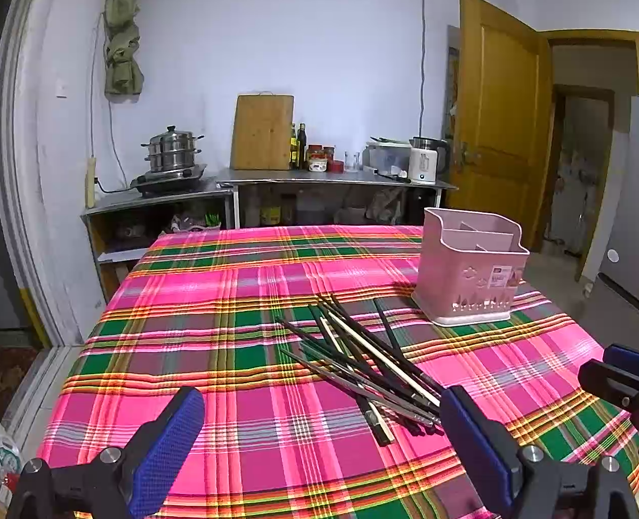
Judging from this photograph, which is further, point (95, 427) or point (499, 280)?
point (499, 280)

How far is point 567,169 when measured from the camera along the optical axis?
9.052 feet

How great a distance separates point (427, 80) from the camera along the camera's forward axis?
5.547ft

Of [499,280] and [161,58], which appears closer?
[499,280]

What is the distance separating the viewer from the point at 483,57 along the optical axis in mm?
1324

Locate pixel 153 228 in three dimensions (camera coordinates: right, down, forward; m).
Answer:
(-0.831, -0.178, 1.407)

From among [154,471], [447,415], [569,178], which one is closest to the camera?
[154,471]

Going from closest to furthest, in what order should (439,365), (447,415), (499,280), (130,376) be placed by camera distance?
(447,415) < (130,376) < (439,365) < (499,280)

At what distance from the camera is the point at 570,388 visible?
269mm

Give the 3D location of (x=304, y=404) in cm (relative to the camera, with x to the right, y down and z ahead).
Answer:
(-1.4, 13.5, 26.9)

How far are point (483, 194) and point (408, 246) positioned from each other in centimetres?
133.0

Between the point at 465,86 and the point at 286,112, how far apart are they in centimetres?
100.2

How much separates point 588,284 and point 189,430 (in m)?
3.34

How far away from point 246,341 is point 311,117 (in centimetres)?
162.0

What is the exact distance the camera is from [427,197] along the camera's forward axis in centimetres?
172.7

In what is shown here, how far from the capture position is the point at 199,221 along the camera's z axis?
1353mm

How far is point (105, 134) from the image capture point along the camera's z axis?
4.124ft

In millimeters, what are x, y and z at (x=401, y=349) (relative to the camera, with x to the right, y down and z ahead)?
(98, 105, 350)

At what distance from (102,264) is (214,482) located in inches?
58.61

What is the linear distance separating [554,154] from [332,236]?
341.4cm

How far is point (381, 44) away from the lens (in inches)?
61.48

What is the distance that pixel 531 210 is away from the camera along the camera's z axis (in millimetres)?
1825

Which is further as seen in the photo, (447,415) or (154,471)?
(447,415)
